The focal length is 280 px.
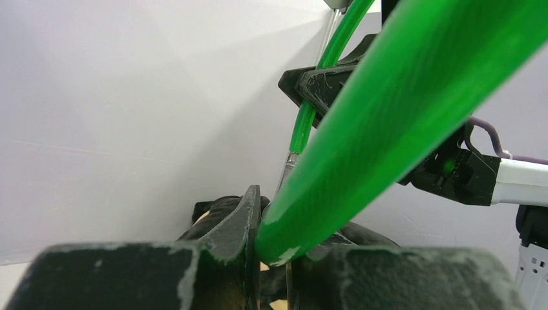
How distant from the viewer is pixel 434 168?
0.995 feet

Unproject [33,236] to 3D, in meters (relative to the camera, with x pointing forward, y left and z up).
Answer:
(0.576, 0.510, -0.168)

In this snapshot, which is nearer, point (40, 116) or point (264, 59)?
point (40, 116)

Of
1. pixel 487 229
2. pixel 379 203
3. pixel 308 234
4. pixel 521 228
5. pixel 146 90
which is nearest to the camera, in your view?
pixel 308 234

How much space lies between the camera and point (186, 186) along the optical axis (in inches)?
32.45

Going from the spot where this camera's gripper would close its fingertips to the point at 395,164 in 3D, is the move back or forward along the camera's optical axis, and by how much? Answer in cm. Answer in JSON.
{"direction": "back", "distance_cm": 9.6}

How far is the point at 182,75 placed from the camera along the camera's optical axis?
731mm

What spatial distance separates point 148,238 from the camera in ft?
2.540

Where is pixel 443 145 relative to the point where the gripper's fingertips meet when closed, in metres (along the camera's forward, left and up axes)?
(0.150, -0.180, 0.030)

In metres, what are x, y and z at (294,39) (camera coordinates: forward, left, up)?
(1.001, -0.057, 0.419)

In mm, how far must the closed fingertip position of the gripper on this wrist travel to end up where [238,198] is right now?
692

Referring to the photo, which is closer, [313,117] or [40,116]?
[313,117]

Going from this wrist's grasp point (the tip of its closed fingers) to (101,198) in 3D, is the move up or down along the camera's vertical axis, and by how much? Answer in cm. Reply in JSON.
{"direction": "down", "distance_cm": 8.2}

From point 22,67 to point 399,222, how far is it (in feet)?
3.226

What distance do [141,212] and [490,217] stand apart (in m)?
0.919

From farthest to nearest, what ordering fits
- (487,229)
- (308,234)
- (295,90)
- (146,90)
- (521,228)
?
1. (487,229)
2. (146,90)
3. (521,228)
4. (295,90)
5. (308,234)

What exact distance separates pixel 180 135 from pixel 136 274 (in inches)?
30.91

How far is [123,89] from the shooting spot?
63.5cm

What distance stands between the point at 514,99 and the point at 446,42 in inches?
36.58

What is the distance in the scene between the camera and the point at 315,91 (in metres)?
0.180

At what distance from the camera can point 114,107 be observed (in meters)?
0.633

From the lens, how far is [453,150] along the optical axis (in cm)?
29.2

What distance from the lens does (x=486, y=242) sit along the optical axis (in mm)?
719

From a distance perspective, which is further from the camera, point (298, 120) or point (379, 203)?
point (379, 203)

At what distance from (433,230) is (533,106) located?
0.409 meters

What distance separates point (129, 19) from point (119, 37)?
0.046 m

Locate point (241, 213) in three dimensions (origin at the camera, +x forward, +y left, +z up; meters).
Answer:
(0.104, 0.014, -0.021)
